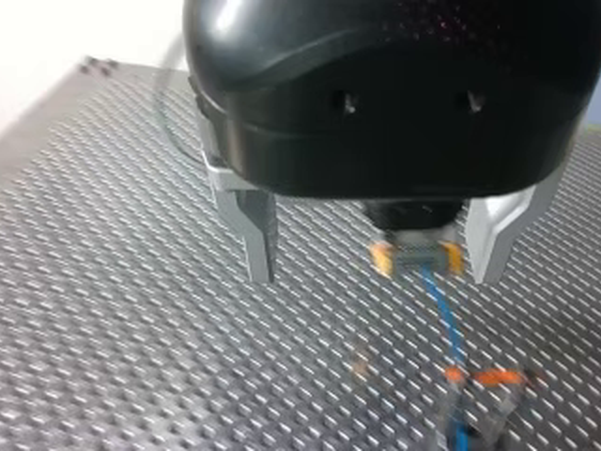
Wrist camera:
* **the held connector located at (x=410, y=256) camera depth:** 0.422m
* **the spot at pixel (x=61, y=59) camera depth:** 1.105m
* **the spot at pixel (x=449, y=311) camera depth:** 0.487m
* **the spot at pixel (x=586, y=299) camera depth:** 0.510m
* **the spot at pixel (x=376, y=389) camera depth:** 0.416m
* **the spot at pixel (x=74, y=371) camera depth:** 0.415m
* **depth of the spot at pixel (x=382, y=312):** 0.480m
